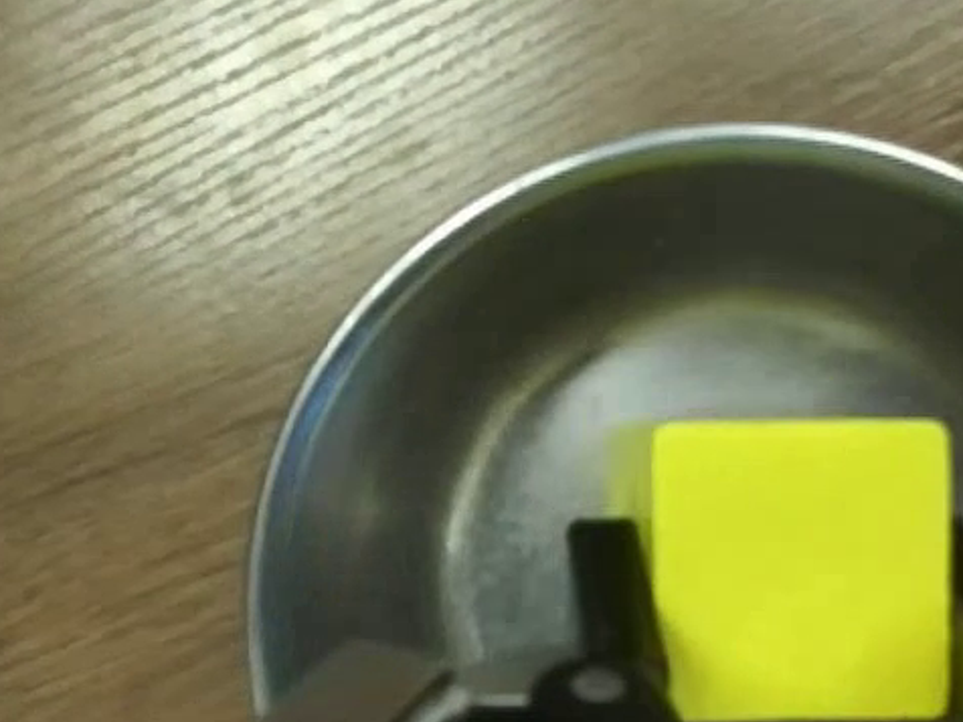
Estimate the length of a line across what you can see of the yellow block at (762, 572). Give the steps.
Actual span ≈ 3.2 cm
Edges: (650, 572), (953, 572)
Span in pixels = 953 − 650 = 303 px
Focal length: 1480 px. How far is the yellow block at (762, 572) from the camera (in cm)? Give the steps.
Distance = focal length × actual span / span in pixels = 1480 × 3.2 / 303 = 15.6 cm
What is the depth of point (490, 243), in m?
0.192
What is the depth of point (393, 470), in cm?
21.7
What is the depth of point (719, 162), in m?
0.186
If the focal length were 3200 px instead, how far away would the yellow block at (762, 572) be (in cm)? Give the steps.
Distance = focal length × actual span / span in pixels = 3200 × 3.2 / 303 = 33.8 cm
